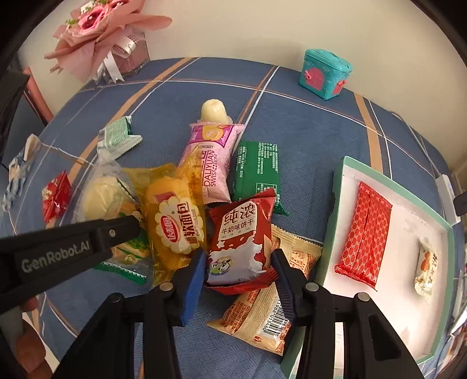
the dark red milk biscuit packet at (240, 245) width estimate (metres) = 0.042
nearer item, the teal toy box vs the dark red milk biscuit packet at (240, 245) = dark red milk biscuit packet
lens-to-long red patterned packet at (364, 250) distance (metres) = 0.144
